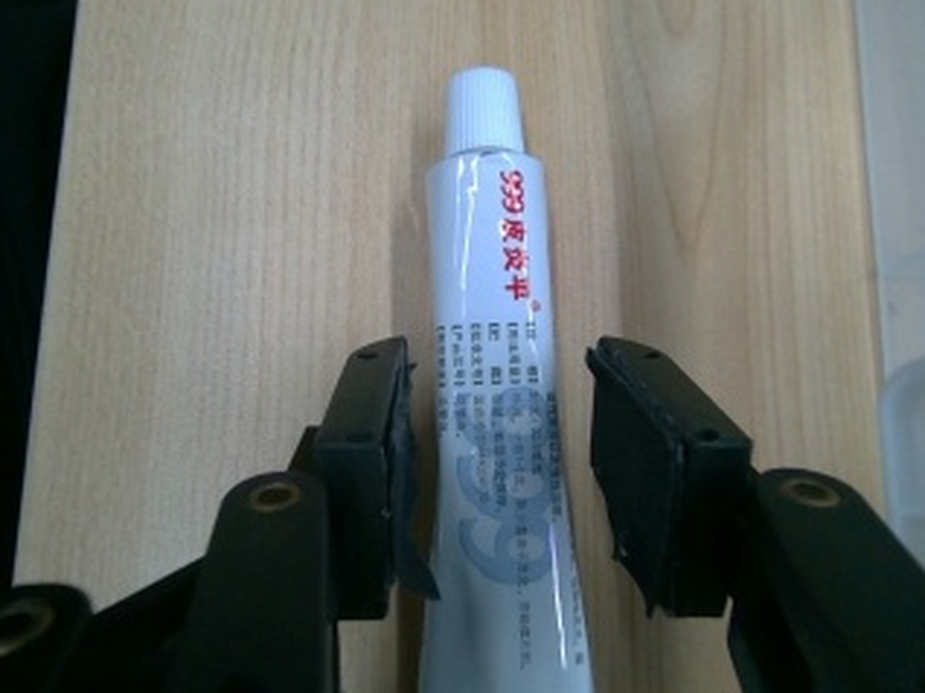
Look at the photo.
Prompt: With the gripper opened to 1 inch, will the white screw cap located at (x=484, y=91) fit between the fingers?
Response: yes

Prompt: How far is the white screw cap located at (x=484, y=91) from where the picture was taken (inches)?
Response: approximately 4.4 inches

